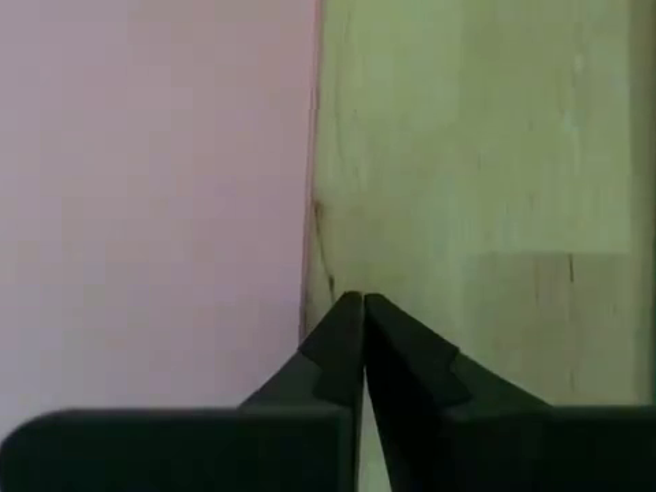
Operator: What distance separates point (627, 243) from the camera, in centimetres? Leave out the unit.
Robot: 11.2
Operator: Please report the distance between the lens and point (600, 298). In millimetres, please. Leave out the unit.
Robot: 112
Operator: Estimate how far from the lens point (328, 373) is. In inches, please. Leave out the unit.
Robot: 2.7
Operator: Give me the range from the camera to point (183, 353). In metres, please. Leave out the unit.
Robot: 0.109
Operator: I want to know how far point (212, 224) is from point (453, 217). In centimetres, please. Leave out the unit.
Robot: 5.9
